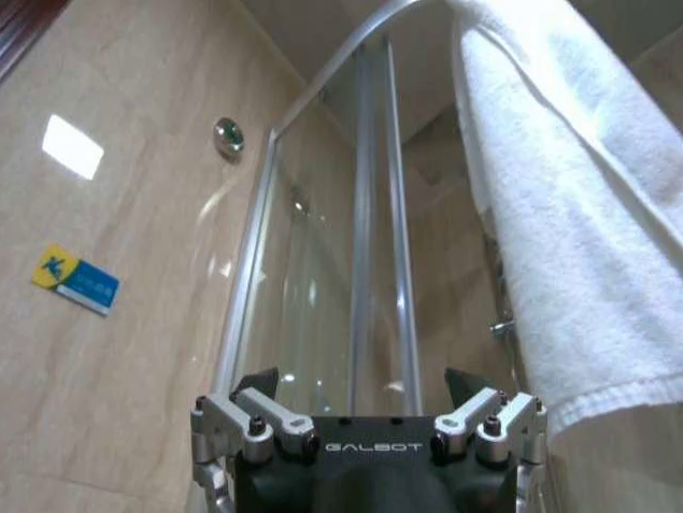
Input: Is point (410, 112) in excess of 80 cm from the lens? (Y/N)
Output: Y
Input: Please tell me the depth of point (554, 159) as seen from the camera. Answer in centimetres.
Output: roughly 40.8 cm
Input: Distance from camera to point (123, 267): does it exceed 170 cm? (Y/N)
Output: N
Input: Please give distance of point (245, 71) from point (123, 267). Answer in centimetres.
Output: roughly 68.2 cm
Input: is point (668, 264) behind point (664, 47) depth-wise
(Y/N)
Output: N
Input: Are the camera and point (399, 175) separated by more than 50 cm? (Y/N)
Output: Y
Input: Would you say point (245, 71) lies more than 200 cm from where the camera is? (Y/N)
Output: N
